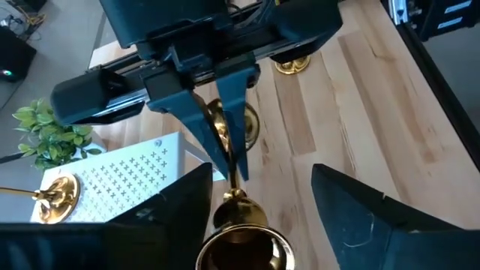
<question>Splitting the image down the middle and listing items per half, on which half's list, left or right, does the gold holder near x=57, y=199 appear?</question>
<answer>left</answer>
<question>Measured horizontally, which side edge of the photo is a longer distance from the gold holder near x=57, y=199: right or left?</question>
<answer>right</answer>
